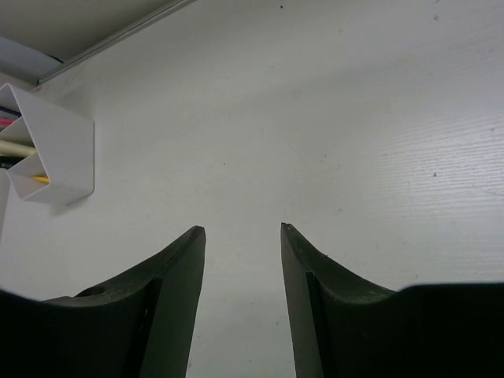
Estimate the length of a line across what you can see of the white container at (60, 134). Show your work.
Physical span ≈ 15.9 cm
Edge pixels: (47, 102), (47, 202)
Span in pixels = 202 − 102 = 100 px
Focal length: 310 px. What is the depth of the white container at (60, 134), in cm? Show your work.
Distance from the camera = focal length × physical span ÷ span in pixels = 310 × 15.9 ÷ 100 = 49.3 cm
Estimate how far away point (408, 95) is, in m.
0.291
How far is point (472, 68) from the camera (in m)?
0.268
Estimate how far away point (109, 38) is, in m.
0.607
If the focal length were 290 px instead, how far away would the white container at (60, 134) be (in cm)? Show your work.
Distance from the camera = focal length × physical span ÷ span in pixels = 290 × 15.9 ÷ 100 = 46.1 cm
